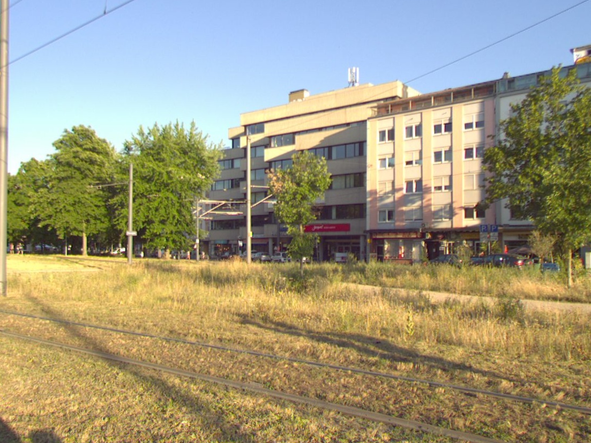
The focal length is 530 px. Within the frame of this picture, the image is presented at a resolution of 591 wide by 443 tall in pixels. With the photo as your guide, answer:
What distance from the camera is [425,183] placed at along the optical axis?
57.7 meters

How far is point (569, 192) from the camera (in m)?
16.8

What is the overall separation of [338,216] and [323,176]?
63584 millimetres

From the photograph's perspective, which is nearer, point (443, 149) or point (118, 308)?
point (118, 308)

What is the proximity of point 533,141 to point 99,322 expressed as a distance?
123 feet

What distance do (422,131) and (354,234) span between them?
1688cm

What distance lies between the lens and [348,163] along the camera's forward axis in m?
70.3

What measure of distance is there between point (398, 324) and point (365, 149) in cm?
6040

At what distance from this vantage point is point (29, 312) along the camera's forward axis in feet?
42.3

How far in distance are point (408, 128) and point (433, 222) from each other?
10.5 meters

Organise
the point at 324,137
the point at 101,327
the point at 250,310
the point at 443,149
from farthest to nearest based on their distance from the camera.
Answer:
the point at 324,137
the point at 443,149
the point at 250,310
the point at 101,327

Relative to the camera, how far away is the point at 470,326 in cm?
1110

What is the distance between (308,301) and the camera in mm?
15082

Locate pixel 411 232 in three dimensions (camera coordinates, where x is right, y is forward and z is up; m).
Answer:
(12.13, 56.89, -1.13)

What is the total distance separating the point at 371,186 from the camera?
6167 centimetres

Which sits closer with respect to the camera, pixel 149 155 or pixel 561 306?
pixel 561 306

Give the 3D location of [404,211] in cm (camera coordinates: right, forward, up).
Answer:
(1183, 5902, 100)

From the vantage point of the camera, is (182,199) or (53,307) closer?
(53,307)

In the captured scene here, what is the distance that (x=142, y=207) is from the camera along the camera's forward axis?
60.4 metres

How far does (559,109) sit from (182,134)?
126ft

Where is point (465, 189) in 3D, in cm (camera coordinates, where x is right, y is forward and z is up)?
(1708, 5506, 313)

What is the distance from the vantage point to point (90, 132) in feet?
212

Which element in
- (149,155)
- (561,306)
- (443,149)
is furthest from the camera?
(149,155)
